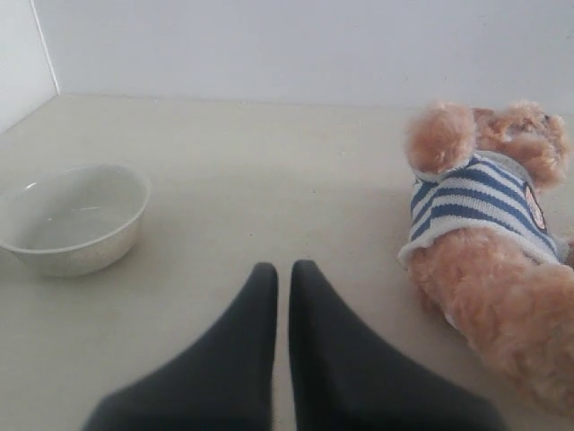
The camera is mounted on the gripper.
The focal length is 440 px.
### Checking: how far is the white bowl seen at column 73, row 220 from point column 435, row 61 (mm)? Roughly is fine.
546 mm

### Which is further into the scene, point column 435, row 61 or the white bowl seen at column 73, row 220?
point column 435, row 61

### How far off is point column 503, row 296 from whoever took this picture (mm)? Roughly is fine.
223 mm

### I'd like to know which is nearer the camera: point column 49, row 270 or point column 262, row 229.
point column 49, row 270

### Say how much deeper point column 253, row 30 sits than point column 128, row 232. (Unit: mm) Roughly is fine.
309 mm

### What distance separates point column 314, row 137 from the camera (mm)? Roughly is fine.
627 mm

### Between point column 49, row 270 and point column 314, row 137, how far is it (mm)? Roughly is fine.
381 mm

### What distance separates point column 503, row 296 from point column 262, row 229 (mm)? Roughly is fine.
255 mm

